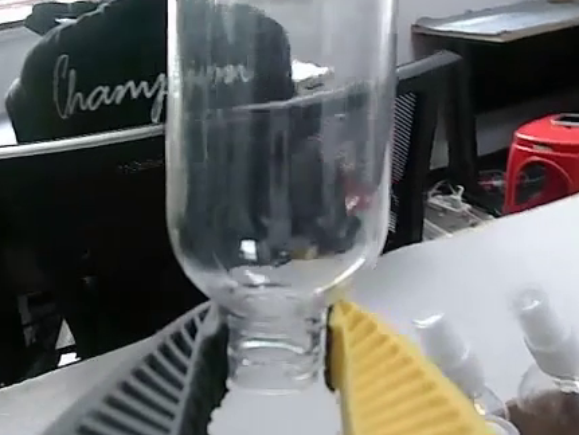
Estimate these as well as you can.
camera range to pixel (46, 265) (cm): 60.7
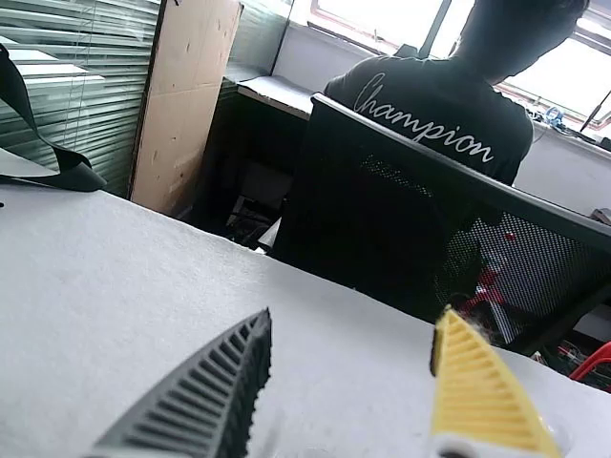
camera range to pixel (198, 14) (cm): 103.9
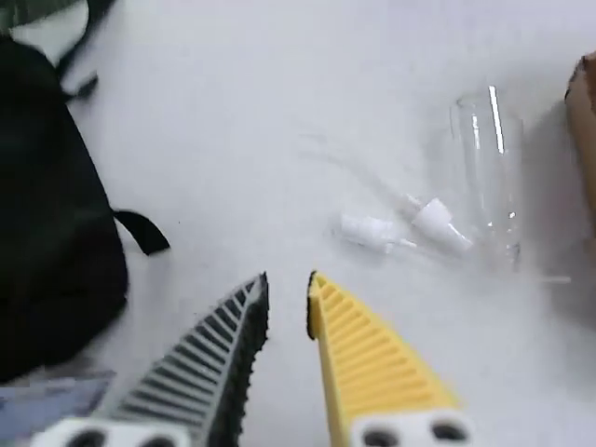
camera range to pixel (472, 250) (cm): 29.2
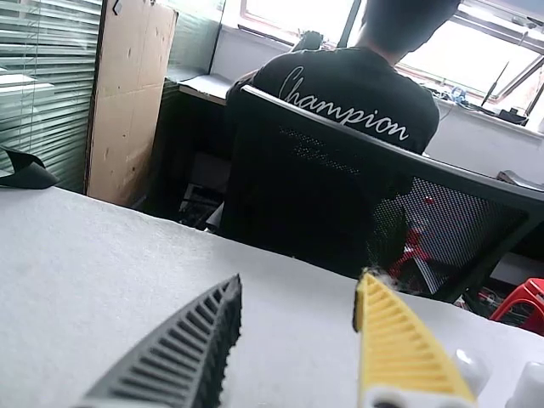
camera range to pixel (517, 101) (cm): 237.4
